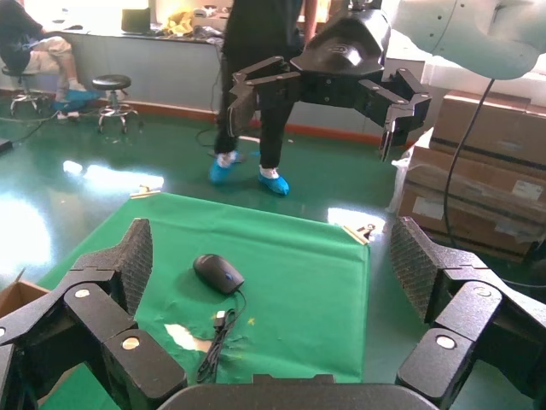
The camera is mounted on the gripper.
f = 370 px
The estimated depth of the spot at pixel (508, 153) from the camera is 64.7in.
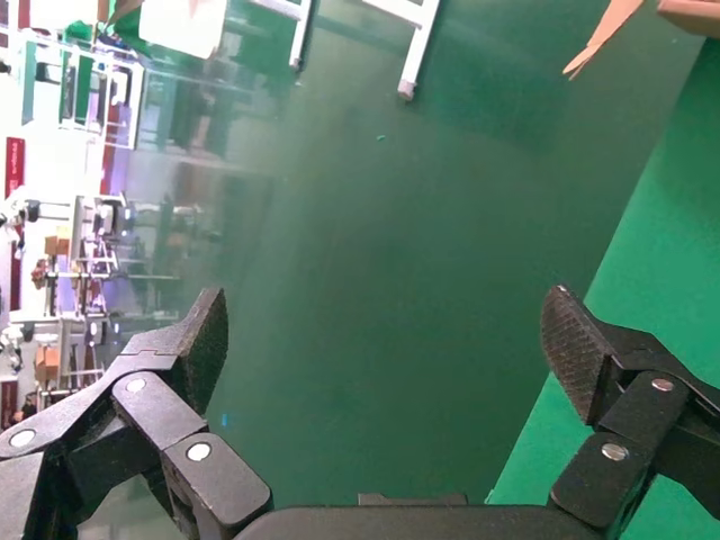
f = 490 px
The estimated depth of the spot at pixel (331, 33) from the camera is 71.8in.
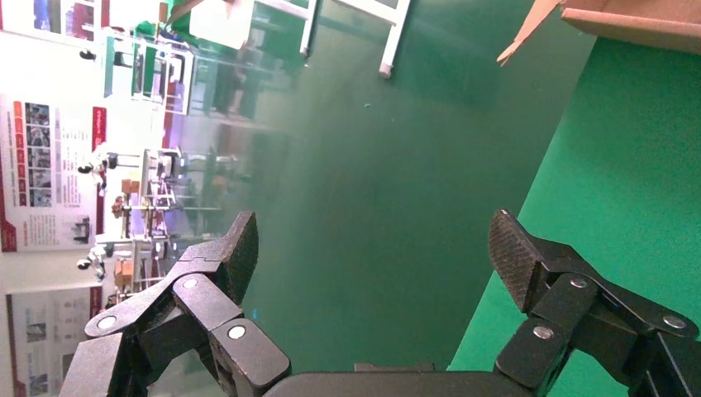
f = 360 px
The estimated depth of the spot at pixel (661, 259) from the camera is 10.2in.
